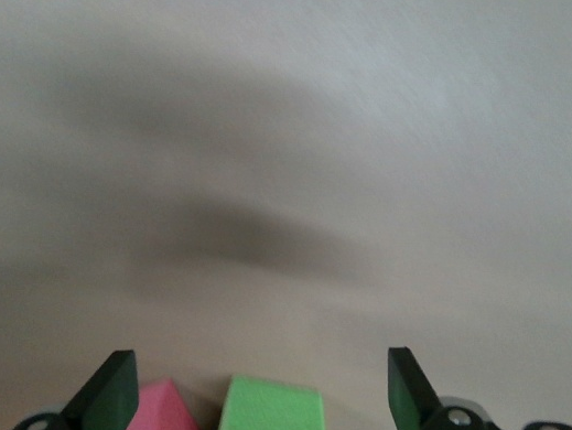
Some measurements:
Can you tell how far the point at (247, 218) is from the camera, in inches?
~9.6 in

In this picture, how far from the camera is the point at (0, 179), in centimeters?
~23.8 cm

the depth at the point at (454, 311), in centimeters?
~26.2 cm

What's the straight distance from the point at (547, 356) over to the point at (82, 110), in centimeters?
~31.6 cm

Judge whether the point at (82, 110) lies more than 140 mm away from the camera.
yes

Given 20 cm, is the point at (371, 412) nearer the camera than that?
no

